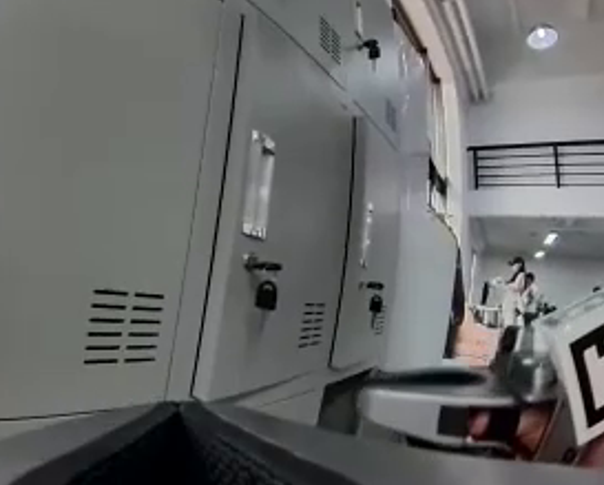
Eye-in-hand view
The distance from the camera to pixel (136, 191) is 0.236 m.
The distance from the camera to the closed door at (34, 193) is 0.167 m.
The distance from the camera to pixel (67, 47) is 0.179 m.
The distance from the camera to pixel (94, 14) is 0.194 m.
The distance from the camera to pixel (71, 178) is 0.190 m.
